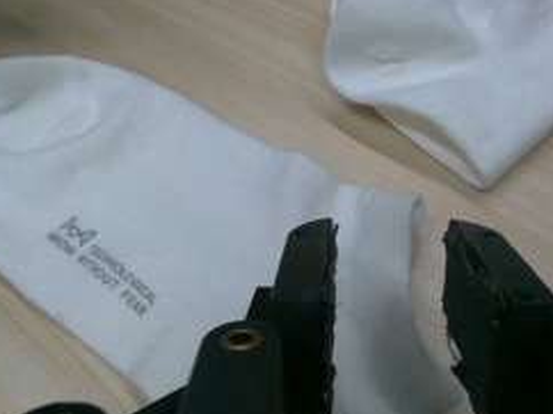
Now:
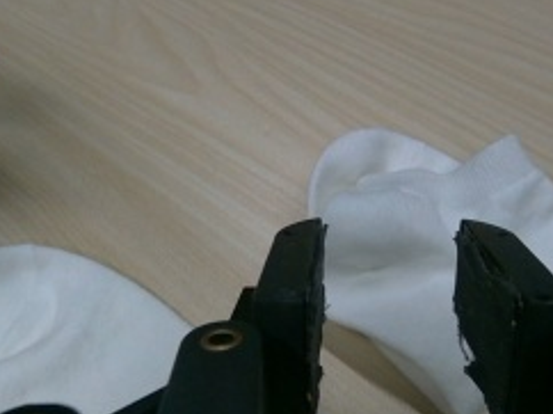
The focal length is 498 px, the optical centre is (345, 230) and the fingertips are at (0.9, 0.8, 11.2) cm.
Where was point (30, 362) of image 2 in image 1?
[81, 145]
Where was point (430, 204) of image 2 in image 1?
[448, 2]
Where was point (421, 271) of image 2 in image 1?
[441, 61]
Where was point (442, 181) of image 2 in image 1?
out of view
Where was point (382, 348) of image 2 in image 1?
[406, 130]
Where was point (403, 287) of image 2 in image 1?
[424, 74]
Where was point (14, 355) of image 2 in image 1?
[66, 140]
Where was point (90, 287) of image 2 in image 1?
[129, 90]
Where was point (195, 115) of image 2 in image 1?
out of view
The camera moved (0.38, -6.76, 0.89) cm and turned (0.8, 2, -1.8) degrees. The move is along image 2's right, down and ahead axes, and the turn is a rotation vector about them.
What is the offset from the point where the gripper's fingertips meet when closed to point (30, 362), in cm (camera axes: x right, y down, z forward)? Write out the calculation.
Same point in image 1: (81, 145)
Lens distortion: small
Without the rotation = (81, 145) rotated by (-0.8, -2, 1.8) degrees = (62, 142)
Parallax in y = 142 - 362 = -220 px
Pixels from centre = 142 - 230 = -88 px
Depth = (focal length * move down - pixels from centre * move ahead) / parallax = (498 * (-6.76) - (-88) * 0.89) / (-220) = (-3366.48 - (-78.32)) / (-220) = -3288.16 / (-220) = 14.9 cm
Right of the camera = (x - centre x) * depth / focal length = (30 - 345) * 14.9 / 498 = -9.4 cm
Down from the camera = (y - centre y) * depth / focal length = (362 - 230) * 14.9 / 498 = 3.9 cm
Offset = (right, down, depth) - fingertips = (-9.4, 3.9, 14.9) - (0.9, 0.8, 11.2) = (-10.3, 3.1, 3.7) cm
Between the fingers? no
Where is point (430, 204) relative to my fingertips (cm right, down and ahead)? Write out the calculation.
Same point in image 1: (448, 2)
Lens distortion: small
Without the rotation = (448, 2) rotated by (-0.8, -2, 1.8) degrees = (436, 15)
Parallax in y = 15 - 204 = -189 px
Pixels from centre = 15 - 230 = -215 px
Depth = (focal length * move down - pixels from centre * move ahead) / parallax = (498 * (-6.76) - (-215) * 0.89) / (-189) = (-3366.48 - (-191.35)) / (-189) = -3175.13 / (-189) = 16.8 cm
Right of the camera = (x - centre x) * depth / focal length = (430 - 345) * 16.8 / 498 = 2.9 cm
Down from the camera = (y - centre y) * depth / focal length = (204 - 230) * 16.8 / 498 = -0.9 cm
Offset = (right, down, depth) - fingertips = (2.9, -0.9, 16.8) - (0.9, 0.8, 11.2) = (2.0, -1.7, 5.6) cm
Between the fingers? no
